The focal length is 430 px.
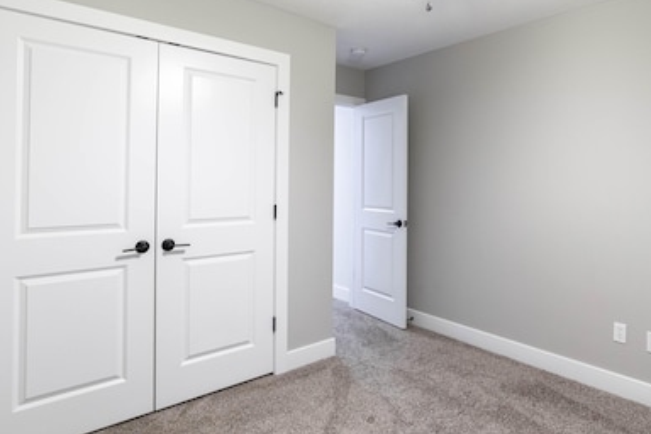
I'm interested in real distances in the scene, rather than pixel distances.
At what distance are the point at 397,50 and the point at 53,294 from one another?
296 cm

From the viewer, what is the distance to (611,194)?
248 centimetres

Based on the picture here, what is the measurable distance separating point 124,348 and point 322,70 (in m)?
2.12

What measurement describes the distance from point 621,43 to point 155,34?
2762 mm

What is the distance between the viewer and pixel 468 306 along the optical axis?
137 inches

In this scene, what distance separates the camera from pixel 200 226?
2762 mm

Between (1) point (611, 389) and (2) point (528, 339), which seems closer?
(1) point (611, 389)

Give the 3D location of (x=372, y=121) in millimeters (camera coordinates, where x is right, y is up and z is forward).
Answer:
(471, 921, 4022)

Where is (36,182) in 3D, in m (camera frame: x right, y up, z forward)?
(-1.33, 0.19, 2.30)

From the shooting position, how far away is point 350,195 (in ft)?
14.6

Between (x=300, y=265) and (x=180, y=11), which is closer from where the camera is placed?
(x=180, y=11)

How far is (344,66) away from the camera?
4.28m

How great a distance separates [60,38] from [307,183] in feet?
5.21

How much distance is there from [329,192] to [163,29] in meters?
1.47

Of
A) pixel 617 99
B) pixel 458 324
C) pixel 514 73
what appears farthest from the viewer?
pixel 458 324

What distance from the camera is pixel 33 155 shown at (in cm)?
228

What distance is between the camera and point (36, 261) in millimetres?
2334

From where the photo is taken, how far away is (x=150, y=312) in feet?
8.69

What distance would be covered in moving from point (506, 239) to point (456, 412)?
1305 mm

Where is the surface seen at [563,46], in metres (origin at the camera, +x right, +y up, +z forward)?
(1.63, 1.17, 2.65)

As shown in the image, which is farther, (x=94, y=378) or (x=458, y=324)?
(x=458, y=324)

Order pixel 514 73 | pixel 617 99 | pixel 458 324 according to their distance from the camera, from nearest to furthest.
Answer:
pixel 617 99 → pixel 514 73 → pixel 458 324

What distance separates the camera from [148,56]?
250 cm
